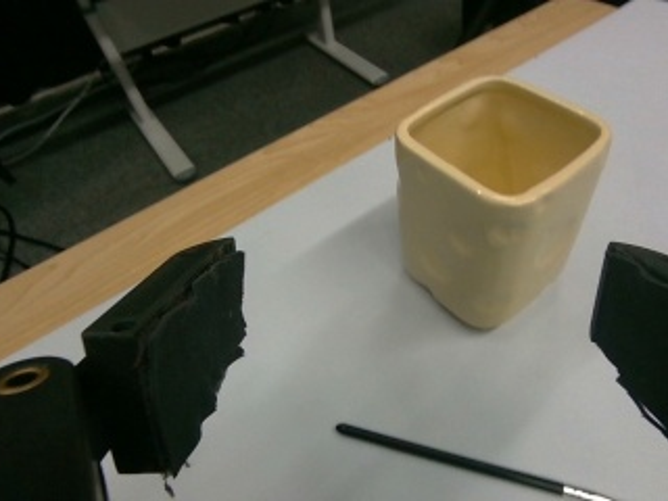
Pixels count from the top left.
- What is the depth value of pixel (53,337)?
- 0.31 meters
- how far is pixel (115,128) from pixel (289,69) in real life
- 0.65 meters
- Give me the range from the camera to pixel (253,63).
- 1.81 meters
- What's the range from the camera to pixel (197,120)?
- 1.61 meters
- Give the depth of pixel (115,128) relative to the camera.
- 1.66 meters
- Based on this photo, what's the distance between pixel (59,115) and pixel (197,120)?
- 0.55 meters
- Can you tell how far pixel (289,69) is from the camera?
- 1.75 meters
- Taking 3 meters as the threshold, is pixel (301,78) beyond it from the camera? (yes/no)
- no
